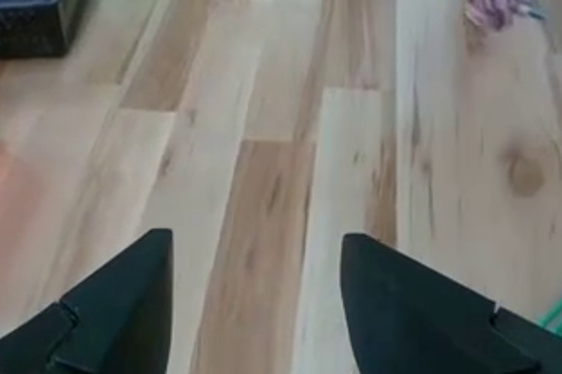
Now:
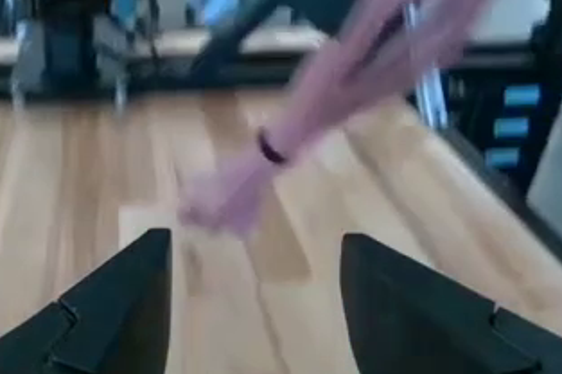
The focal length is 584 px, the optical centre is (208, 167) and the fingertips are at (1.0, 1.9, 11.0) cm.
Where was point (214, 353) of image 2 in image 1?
[492, 113]
